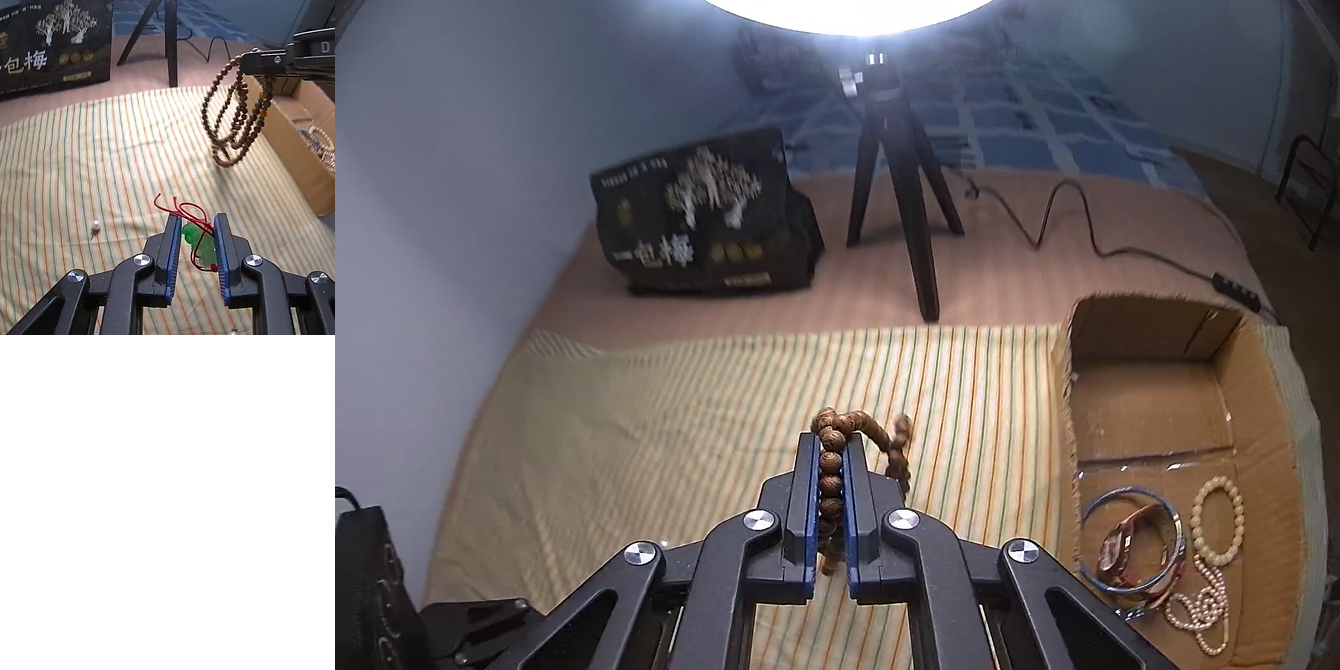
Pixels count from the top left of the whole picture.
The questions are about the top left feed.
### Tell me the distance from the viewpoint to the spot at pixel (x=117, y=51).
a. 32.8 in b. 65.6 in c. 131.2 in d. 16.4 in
d

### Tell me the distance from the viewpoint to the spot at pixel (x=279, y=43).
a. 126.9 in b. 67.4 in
b

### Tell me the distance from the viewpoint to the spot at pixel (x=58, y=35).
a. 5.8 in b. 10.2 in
b

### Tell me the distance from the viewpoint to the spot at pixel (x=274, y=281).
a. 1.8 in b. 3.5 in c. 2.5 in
c

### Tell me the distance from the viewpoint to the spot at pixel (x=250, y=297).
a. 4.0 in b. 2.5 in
b

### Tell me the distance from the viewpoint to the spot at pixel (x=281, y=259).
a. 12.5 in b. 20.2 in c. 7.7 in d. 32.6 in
c

